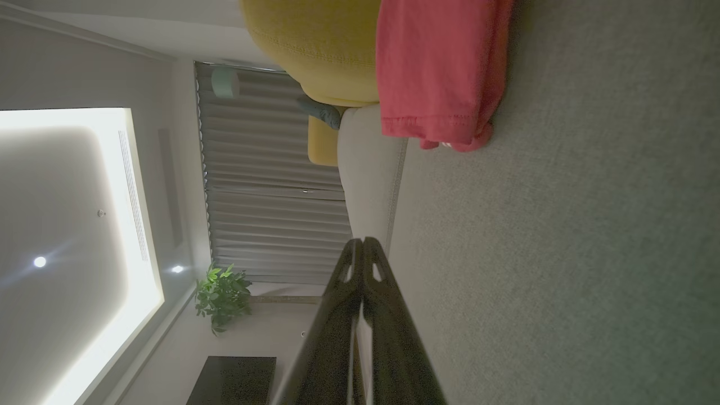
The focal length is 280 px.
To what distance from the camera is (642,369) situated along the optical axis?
10.2 centimetres

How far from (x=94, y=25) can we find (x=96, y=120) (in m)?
1.011

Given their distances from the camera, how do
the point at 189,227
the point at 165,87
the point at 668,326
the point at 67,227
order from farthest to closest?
the point at 189,227 > the point at 165,87 > the point at 67,227 > the point at 668,326

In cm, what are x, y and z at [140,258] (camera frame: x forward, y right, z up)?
(328.9, -266.2, -40.8)

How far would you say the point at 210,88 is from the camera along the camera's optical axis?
3.352 metres

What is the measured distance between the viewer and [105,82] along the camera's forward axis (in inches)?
90.26

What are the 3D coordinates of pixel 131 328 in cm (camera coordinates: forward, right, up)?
(310.8, -263.6, -120.0)

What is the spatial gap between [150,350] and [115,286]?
798mm

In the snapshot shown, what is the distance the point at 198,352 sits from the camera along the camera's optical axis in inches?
120.84

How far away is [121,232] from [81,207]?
2.031 feet

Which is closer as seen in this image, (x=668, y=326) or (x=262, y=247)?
(x=668, y=326)

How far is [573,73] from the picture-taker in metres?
0.133

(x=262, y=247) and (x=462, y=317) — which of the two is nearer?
(x=462, y=317)

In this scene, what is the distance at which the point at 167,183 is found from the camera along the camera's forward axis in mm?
3468

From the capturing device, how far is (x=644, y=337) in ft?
0.336

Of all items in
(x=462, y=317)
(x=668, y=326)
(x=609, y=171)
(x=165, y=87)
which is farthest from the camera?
(x=165, y=87)

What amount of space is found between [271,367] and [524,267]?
10.823 feet

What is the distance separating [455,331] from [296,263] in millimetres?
4389

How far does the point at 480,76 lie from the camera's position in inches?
6.40

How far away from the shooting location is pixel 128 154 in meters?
2.801

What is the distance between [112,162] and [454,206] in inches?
142.36

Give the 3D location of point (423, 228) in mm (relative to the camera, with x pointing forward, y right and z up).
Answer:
(295, 67, -4)

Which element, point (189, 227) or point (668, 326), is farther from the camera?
point (189, 227)
